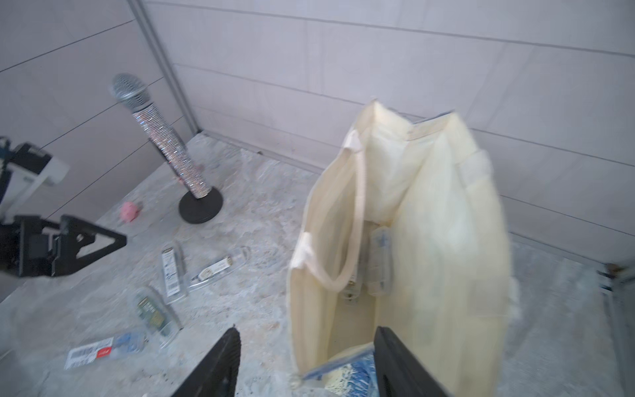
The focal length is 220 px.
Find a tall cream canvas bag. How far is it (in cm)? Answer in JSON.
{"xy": [406, 178], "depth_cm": 39.4}
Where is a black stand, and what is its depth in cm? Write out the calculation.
Location: (197, 210)
Opposite edges: (179, 210), (222, 202)
Size in pixels = sqrt((222 - 179)^2 + (210 - 202)^2) = 44 px
Physical size ≈ 11.3 cm
Depth = focal length * physical size / size in pixels = 220 * 11.3 / 44 = 56.5 cm
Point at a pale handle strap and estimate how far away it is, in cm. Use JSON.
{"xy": [305, 257], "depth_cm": 20.4}
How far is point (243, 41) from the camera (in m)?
0.518
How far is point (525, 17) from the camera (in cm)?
30.2
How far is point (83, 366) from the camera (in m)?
0.405
